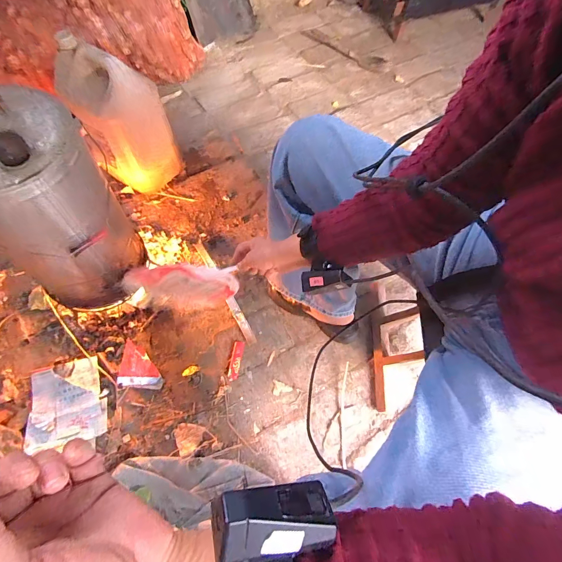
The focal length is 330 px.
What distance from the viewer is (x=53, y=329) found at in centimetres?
82.0

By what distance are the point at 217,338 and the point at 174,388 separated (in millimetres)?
149

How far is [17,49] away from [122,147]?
496 millimetres

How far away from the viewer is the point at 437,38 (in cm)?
159.9

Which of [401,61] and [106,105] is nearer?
[106,105]

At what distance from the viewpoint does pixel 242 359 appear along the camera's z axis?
2.636 ft

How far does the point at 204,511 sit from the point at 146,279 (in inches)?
18.07

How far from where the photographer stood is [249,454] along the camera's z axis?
27.97 inches

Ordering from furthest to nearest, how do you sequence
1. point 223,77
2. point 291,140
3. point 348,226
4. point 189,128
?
point 223,77 → point 189,128 → point 291,140 → point 348,226

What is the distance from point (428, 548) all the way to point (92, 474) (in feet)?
0.72

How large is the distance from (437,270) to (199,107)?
43.37 inches

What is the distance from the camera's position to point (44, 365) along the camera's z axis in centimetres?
78.2

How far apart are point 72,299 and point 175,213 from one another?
39.8 centimetres

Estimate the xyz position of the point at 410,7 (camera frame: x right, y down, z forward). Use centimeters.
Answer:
(54.4, -115.0, 140.4)

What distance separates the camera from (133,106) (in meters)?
0.82

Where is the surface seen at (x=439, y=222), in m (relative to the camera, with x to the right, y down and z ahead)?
(0.171, -0.064, 0.362)

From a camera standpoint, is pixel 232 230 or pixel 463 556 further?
pixel 232 230

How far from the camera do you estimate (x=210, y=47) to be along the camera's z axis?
4.527 ft

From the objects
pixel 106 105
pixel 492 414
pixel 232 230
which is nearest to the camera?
pixel 492 414

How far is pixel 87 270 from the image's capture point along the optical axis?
0.64 metres

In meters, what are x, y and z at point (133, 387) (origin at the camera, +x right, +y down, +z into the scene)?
(-0.336, 0.244, 0.764)

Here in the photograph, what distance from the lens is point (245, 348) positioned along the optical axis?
81.8 cm

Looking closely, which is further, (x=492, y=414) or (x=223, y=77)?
(x=223, y=77)
